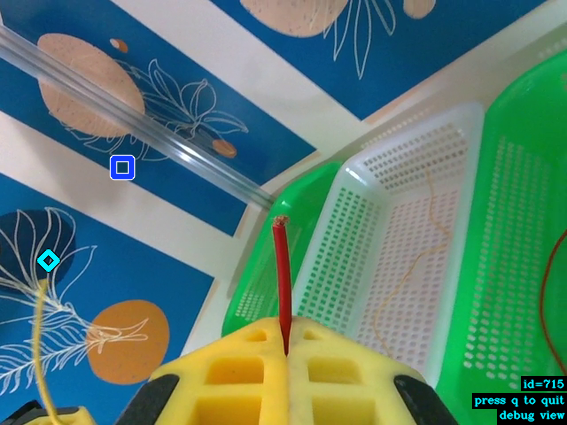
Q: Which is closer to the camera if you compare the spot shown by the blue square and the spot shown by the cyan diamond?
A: That's the spot shown by the cyan diamond.
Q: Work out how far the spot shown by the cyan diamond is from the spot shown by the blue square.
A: Roughly 9.4 inches in a straight line.
